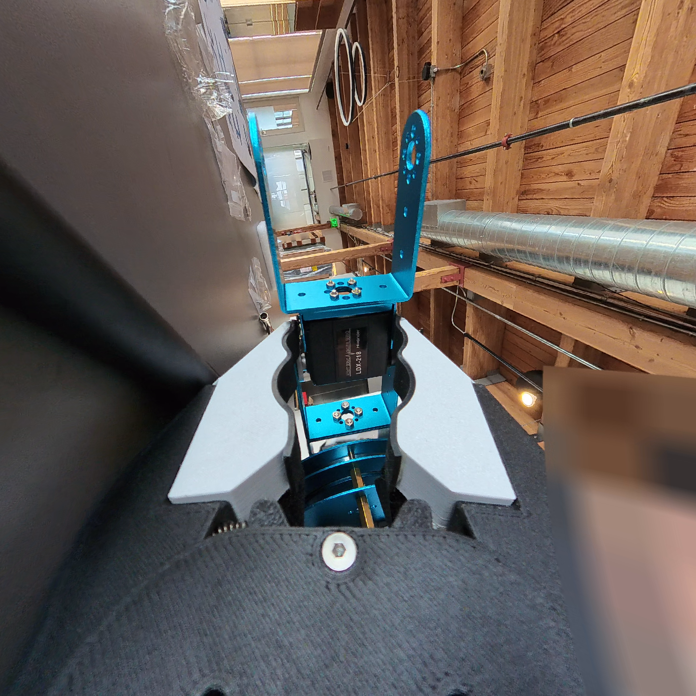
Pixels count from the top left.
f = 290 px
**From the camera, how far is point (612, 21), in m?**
about 1.903 m

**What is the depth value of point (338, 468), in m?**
about 0.166 m

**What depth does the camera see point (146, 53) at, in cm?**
about 15.0 cm

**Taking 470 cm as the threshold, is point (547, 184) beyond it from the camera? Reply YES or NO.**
NO

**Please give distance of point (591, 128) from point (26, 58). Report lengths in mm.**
about 3194 mm

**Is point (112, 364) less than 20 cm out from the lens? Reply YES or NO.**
YES

